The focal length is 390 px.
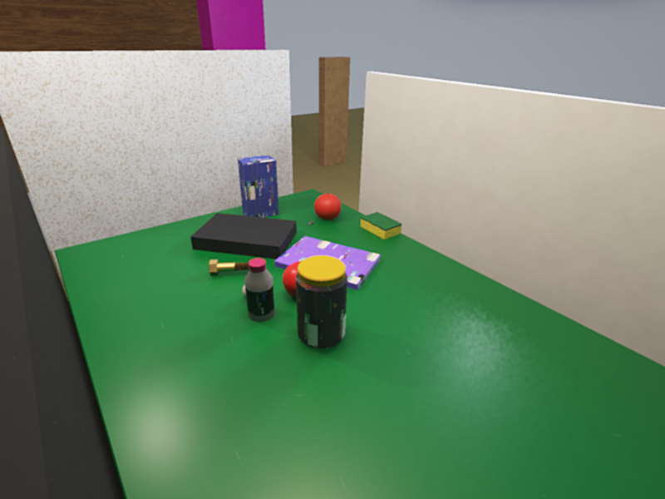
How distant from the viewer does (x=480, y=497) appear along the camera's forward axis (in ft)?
1.54

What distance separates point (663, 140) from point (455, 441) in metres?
0.71

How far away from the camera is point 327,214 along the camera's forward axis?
112.0 cm

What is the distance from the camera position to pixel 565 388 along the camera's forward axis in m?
0.62

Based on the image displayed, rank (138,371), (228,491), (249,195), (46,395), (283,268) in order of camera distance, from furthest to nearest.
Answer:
(249,195) > (283,268) > (138,371) > (228,491) > (46,395)

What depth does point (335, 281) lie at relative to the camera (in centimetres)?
62.4

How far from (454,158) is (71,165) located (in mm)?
1066

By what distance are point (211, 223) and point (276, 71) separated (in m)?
0.60

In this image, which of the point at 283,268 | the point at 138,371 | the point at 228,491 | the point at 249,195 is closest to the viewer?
the point at 228,491

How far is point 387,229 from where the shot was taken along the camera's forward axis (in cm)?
104.4

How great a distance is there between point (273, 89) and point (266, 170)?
0.38 m

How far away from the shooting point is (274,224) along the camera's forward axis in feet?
3.40

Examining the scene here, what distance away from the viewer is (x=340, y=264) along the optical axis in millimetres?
654

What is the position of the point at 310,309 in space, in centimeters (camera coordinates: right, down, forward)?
(-3.6, 9.9, 64.2)

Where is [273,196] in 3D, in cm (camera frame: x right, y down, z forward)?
(-17.2, -15.5, 114.8)

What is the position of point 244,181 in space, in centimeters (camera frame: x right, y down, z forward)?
(-24.4, -18.9, 109.2)

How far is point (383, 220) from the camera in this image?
1085 millimetres

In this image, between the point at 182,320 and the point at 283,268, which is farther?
the point at 283,268

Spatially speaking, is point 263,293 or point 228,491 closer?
point 228,491

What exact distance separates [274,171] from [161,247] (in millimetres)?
365

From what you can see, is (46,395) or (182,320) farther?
(182,320)

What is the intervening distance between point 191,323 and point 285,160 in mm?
860

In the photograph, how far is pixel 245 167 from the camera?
1.07 meters
